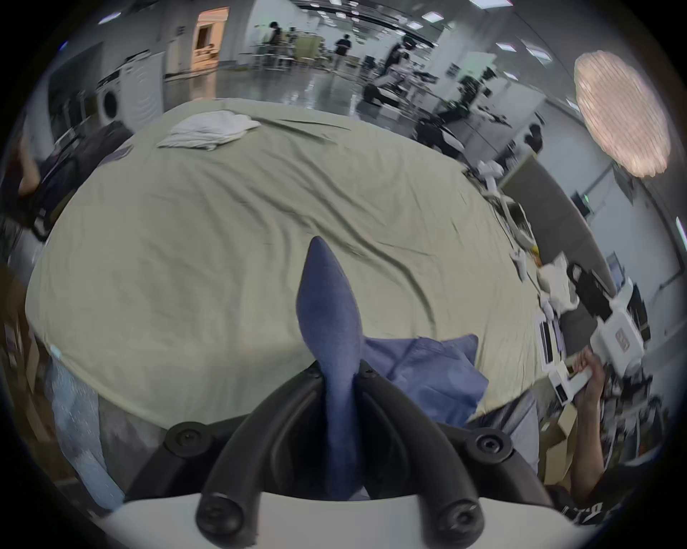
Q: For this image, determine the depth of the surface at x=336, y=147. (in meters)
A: 0.529 m
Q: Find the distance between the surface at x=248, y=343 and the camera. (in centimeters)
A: 23.1 cm
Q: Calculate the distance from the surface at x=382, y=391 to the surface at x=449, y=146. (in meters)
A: 2.851 m
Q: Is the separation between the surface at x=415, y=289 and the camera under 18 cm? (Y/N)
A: N
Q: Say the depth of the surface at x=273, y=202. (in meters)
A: 0.350 m
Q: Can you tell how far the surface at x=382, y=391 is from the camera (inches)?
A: 2.9 in
